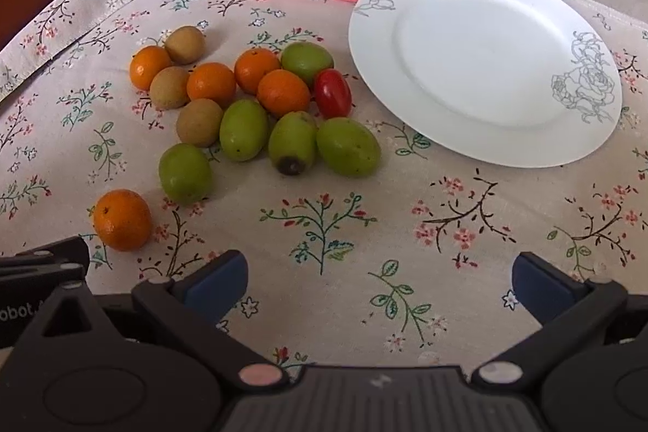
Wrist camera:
Q1. Which half of the photo could be discarded by mistake without losing the white plate located at <490, 66>, right or left?
A1. left

Q2. Suppose two copies of the white plate located at <490, 66> slid sideways at the same speed in opposite directions. Which way, right or left, is the one that exits the photo first going?
A2. right

